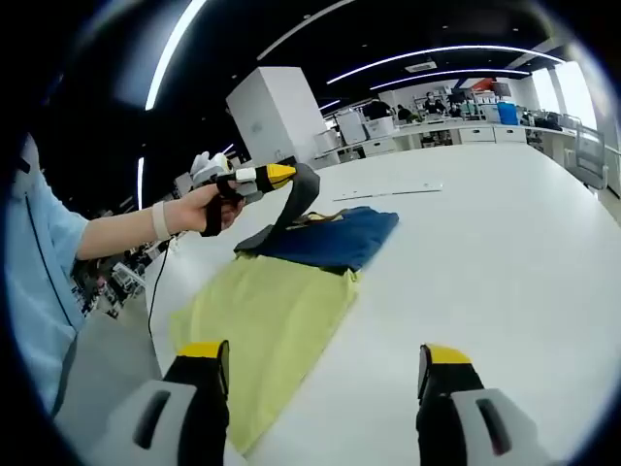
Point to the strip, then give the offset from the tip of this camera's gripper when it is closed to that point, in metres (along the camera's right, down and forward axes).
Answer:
(388, 192), offset (0.150, -0.189, 0.330)

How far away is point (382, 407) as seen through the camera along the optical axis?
0.110 metres

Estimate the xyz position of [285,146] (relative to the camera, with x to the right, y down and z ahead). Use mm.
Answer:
(-496, -1446, 2600)

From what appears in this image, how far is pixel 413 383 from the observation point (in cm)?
11.7

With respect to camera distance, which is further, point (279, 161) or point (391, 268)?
point (279, 161)

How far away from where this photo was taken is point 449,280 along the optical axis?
0.604 ft

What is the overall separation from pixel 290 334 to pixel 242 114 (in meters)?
3.490

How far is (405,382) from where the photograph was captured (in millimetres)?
120

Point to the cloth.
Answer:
(303, 194)

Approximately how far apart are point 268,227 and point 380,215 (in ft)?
1.049

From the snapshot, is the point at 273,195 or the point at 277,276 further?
the point at 273,195

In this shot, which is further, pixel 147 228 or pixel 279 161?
pixel 279 161

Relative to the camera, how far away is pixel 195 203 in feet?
0.915

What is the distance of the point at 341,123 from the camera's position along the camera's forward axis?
84.12 inches

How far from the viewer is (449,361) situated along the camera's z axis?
0.073 meters

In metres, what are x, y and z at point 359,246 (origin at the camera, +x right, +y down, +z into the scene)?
(0.055, -0.004, 0.288)

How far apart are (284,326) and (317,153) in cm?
299.0

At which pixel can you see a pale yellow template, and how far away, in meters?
[262, 320], 0.241 meters

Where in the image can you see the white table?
(505, 252)

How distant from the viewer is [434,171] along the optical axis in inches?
19.08

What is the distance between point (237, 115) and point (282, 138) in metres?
1.067

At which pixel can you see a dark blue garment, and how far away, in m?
[335, 238], 0.337 m
